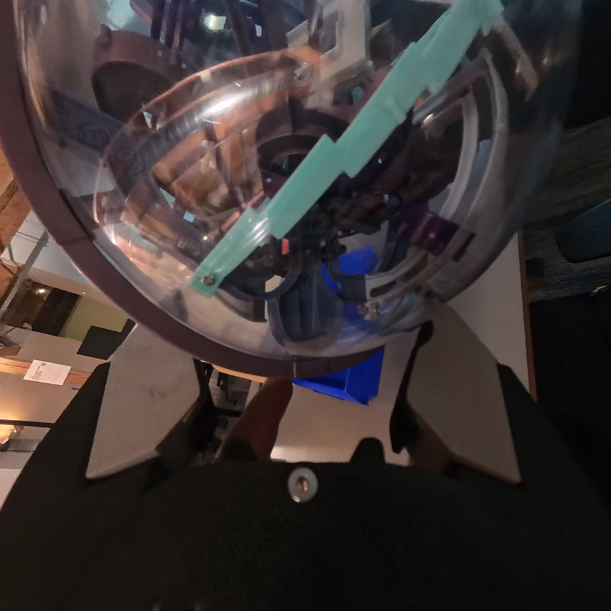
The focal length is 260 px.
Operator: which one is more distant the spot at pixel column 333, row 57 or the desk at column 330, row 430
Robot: desk at column 330, row 430
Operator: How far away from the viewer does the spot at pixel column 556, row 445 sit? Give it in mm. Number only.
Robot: 60
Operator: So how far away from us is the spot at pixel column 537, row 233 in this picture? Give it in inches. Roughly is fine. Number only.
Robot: 41
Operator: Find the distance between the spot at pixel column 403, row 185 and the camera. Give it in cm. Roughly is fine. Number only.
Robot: 7
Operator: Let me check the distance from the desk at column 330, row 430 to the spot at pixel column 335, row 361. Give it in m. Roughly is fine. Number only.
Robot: 0.52
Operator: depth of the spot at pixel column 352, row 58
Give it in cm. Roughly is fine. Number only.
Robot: 6
